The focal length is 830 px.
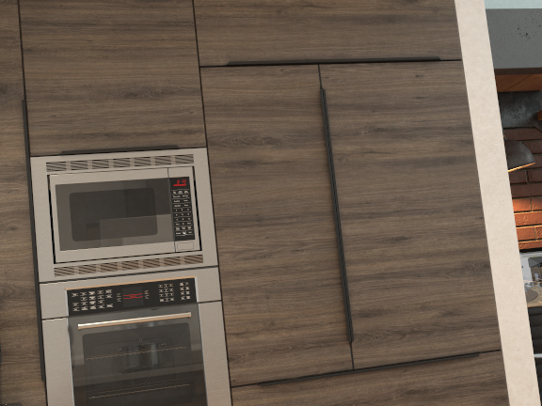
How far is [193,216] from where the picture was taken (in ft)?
9.73

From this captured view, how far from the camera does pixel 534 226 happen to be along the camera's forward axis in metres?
4.75

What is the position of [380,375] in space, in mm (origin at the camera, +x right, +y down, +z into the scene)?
(400, 630, 3018)

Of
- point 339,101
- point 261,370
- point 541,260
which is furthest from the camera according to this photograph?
point 541,260

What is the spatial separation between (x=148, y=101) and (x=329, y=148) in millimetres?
676

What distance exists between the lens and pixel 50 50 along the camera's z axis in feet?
9.69

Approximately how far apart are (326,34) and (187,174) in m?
0.76

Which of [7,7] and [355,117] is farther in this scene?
[355,117]

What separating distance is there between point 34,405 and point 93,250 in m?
0.53

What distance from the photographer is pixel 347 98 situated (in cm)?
315

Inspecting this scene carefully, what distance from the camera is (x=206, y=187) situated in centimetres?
299

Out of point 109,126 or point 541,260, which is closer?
point 109,126

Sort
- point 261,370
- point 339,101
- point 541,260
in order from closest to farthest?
1. point 261,370
2. point 339,101
3. point 541,260

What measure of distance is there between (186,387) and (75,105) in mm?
2334

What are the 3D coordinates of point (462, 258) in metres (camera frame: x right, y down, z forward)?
(0.73, 0.21, 3.15)

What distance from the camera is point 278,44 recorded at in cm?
313

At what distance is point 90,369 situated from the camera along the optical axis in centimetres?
484

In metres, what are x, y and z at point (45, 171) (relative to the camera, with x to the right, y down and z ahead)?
(-0.76, -0.11, 2.89)

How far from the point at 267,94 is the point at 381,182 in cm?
54

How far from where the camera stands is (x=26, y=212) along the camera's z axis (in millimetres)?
2856

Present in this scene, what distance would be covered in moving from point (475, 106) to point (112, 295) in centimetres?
157

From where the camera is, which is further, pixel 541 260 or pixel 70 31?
pixel 541 260

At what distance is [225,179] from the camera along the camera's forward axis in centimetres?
301
